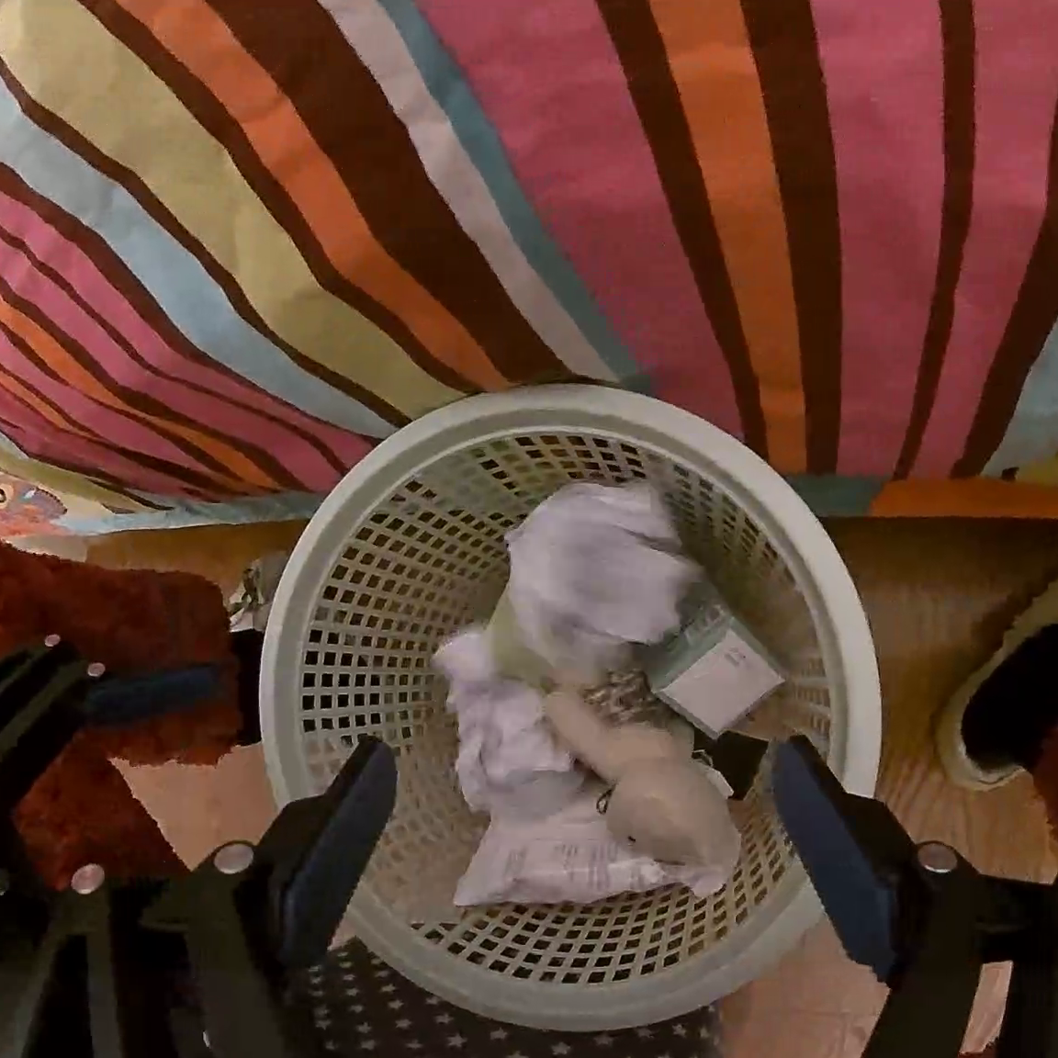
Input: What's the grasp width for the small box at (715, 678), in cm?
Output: Roughly 4.5 cm
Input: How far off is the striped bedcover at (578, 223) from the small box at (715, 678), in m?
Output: Roughly 0.174 m
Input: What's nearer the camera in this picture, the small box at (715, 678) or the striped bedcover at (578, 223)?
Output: The striped bedcover
